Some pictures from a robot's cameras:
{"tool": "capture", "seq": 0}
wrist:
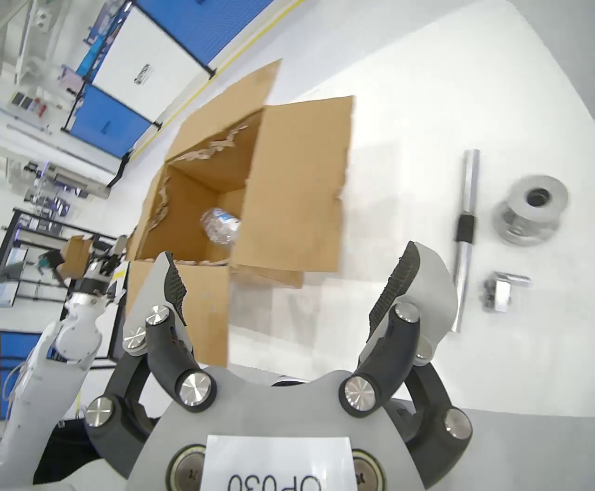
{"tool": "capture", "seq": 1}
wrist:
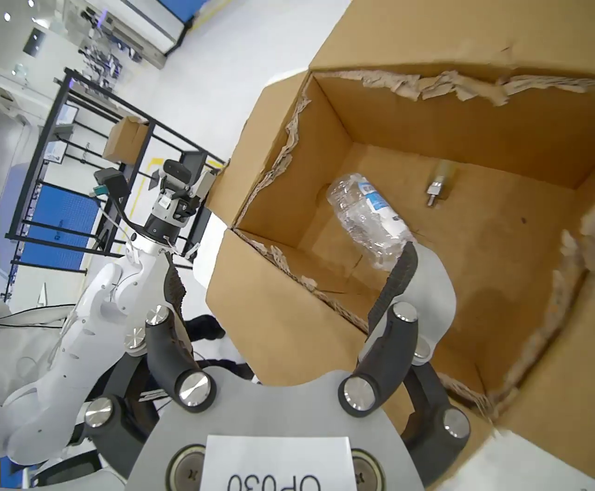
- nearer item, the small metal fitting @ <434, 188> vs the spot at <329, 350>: The spot at <329, 350>
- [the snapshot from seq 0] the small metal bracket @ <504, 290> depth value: 0.219 meters
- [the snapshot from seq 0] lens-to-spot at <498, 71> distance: 0.272 meters
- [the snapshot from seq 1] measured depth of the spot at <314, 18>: 1.631 meters
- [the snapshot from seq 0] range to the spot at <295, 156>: 0.272 meters
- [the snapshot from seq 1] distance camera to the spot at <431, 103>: 0.211 meters
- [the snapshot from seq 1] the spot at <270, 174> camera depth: 0.295 meters
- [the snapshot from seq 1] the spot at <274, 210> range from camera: 0.332 meters
